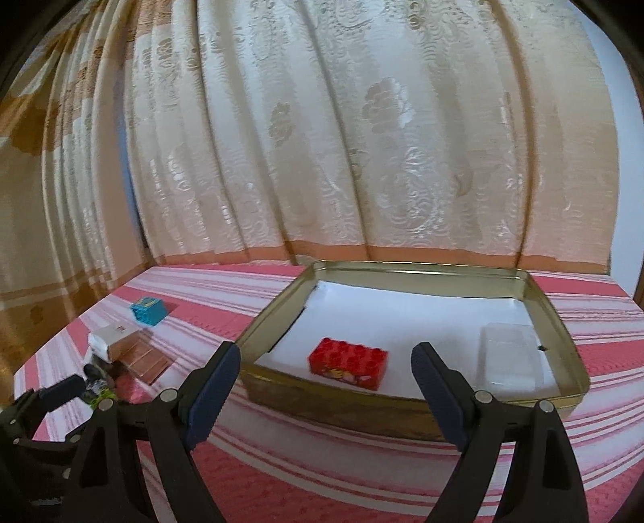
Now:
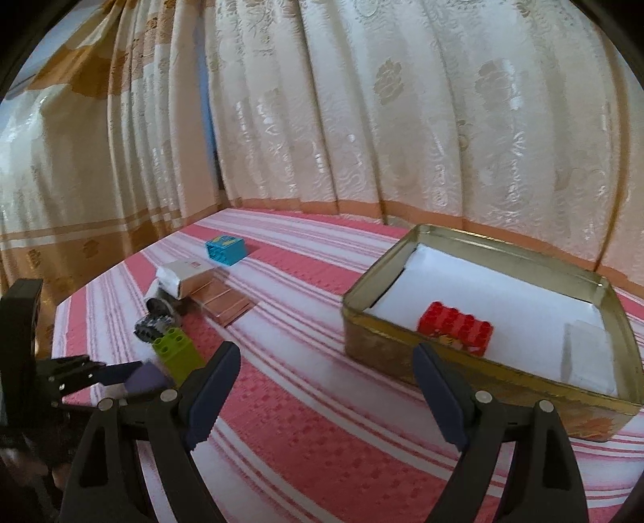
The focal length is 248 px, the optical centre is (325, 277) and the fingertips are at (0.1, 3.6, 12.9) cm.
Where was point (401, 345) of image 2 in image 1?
[283, 386]
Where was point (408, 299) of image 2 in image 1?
[306, 338]
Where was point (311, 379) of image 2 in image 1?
[221, 424]
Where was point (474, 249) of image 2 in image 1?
[374, 275]
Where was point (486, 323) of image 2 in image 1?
[377, 350]
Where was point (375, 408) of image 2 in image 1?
[276, 444]
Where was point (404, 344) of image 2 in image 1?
[285, 385]
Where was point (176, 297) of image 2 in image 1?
[107, 361]
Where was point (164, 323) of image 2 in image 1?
[98, 386]
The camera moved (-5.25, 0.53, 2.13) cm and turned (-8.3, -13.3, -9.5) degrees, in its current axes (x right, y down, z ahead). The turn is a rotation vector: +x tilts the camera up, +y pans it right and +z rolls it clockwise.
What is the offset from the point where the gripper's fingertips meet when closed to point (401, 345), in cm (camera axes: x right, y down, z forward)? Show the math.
In image 1: (283, 386)
Lens distortion: too large to triangulate
Estimated depth ≈ 15.5 cm
Right of the camera ≈ 5.1 cm
Down from the camera ≈ 4.5 cm
From the fingertips = (right, down, depth) − fingertips = (5.1, 4.5, 15.5) − (0.1, 3.6, 12.9) = (5.0, 0.9, 2.6) cm
Would the fingertips close on that exact spot? no
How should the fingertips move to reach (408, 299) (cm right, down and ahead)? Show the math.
In image 1: (306, 338)
Lens distortion: too large to triangulate
Estimated depth ≈ 24.7 cm
Right of the camera ≈ 8.7 cm
Down from the camera ≈ 2.3 cm
From the fingertips = (right, down, depth) − fingertips = (8.7, 2.3, 24.7) − (0.1, 3.6, 12.9) = (8.6, -1.3, 11.8) cm
Would the fingertips close on that exact spot? no
